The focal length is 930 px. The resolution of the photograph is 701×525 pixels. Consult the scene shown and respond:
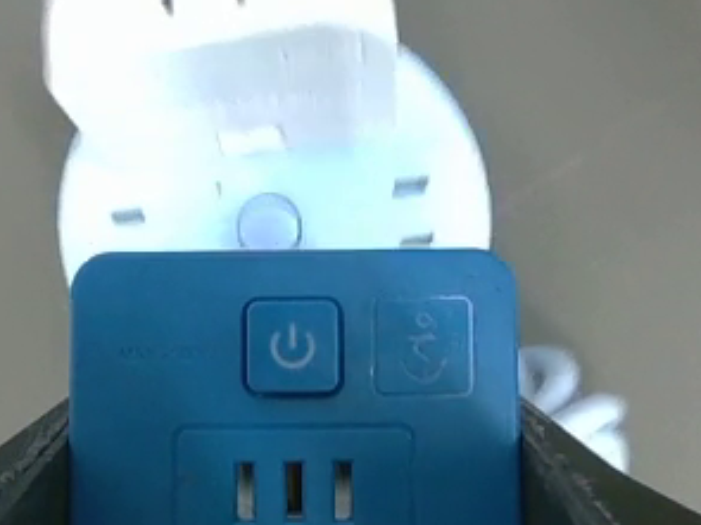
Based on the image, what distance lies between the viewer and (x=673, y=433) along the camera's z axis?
248 millimetres

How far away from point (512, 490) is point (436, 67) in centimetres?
14.7

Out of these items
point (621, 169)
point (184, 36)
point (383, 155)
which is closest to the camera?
point (184, 36)

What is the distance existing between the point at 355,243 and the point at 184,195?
0.041m

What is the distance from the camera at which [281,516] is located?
117 mm

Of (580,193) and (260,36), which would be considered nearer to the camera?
(260,36)

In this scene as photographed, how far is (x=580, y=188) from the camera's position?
24.4 cm

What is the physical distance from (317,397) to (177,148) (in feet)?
0.364

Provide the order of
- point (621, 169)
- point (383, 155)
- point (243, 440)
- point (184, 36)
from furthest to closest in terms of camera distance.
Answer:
1. point (621, 169)
2. point (383, 155)
3. point (184, 36)
4. point (243, 440)

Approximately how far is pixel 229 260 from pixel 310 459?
28 mm

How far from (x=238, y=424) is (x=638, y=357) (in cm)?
15.7

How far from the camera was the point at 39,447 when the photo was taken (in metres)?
0.116

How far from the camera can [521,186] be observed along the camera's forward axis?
0.801 feet

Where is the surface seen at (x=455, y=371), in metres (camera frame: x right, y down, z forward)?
(0.013, 0.014, 0.120)

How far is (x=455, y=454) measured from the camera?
4.66 inches

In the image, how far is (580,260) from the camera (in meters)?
0.245

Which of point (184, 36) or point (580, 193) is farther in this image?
point (580, 193)

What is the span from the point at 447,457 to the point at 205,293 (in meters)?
0.038

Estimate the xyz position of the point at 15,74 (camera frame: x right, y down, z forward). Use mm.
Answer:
(-89, -50, 244)

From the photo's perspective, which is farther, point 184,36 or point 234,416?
point 184,36

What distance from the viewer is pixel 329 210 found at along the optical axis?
0.214 meters

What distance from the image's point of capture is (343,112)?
0.211m

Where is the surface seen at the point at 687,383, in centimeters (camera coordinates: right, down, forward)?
(8.8, 3.2, 24.7)
